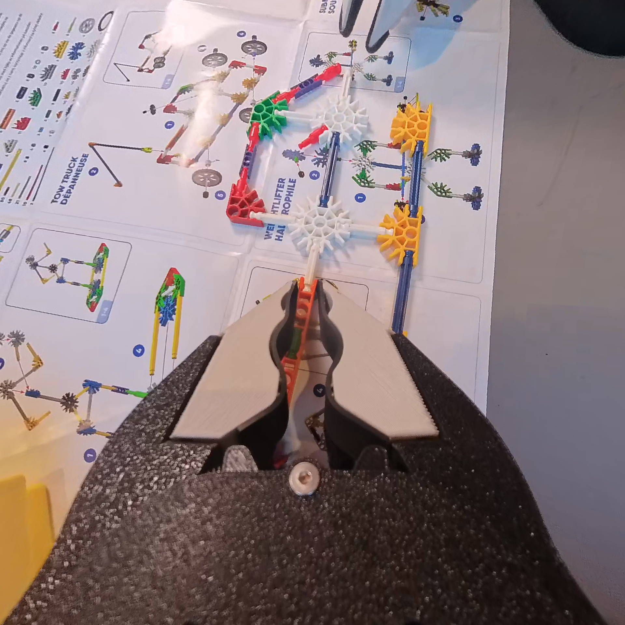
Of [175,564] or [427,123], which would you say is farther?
[427,123]

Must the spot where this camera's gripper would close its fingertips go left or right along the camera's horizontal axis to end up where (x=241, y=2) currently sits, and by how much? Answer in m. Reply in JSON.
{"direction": "left", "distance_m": 0.055}

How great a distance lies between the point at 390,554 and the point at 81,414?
0.567 ft

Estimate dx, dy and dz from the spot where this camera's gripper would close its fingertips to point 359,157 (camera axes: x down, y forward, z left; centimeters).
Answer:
(-8.7, 1.8, -3.1)

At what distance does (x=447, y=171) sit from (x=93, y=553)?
0.708ft

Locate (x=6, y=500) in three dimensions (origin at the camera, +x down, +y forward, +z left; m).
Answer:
(0.077, 0.107, 0.125)

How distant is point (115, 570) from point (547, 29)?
0.340 meters

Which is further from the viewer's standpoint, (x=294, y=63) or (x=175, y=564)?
(x=294, y=63)

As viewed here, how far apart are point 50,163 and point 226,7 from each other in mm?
175

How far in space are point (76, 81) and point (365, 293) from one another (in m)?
0.262

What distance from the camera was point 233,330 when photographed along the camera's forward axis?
0.327 ft

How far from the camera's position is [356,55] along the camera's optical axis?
0.616 feet

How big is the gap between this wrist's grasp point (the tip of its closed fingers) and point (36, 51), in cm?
28.4

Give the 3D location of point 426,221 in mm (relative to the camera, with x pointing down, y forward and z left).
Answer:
(-56, 160, -69)

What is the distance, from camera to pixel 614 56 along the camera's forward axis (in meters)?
0.176

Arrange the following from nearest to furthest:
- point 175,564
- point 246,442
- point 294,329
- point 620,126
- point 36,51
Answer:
point 175,564 → point 246,442 → point 294,329 → point 620,126 → point 36,51

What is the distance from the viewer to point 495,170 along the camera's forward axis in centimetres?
16.4

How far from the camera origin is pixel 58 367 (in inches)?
5.88

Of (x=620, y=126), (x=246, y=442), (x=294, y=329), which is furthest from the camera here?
(x=620, y=126)

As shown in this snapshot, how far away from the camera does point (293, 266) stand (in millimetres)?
158

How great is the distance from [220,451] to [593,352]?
0.188m

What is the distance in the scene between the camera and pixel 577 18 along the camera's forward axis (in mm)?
173

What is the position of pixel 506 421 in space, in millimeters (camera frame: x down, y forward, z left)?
(56, 135, -99)

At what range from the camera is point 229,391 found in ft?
0.246

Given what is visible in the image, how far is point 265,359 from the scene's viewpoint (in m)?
0.086

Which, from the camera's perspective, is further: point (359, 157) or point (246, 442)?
point (359, 157)

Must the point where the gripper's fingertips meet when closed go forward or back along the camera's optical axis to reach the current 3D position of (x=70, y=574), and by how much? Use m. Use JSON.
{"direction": "back", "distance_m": 0.110}
